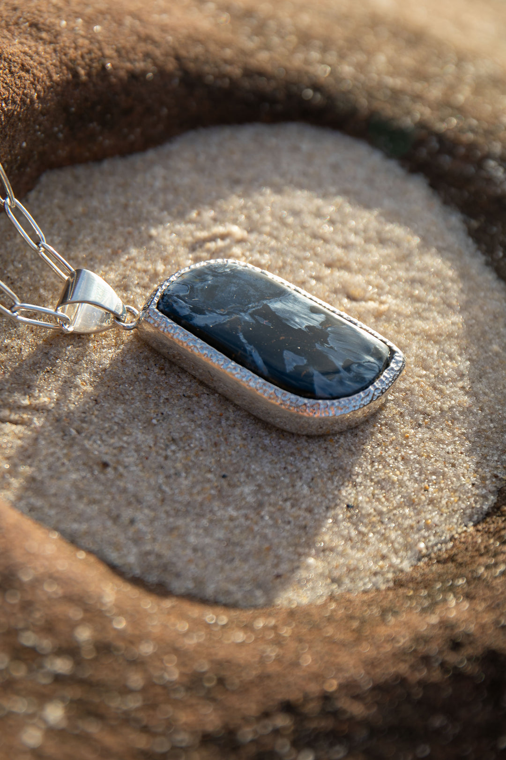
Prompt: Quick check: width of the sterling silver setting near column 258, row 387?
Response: 1.6cm

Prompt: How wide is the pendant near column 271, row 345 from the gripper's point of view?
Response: 1.6cm

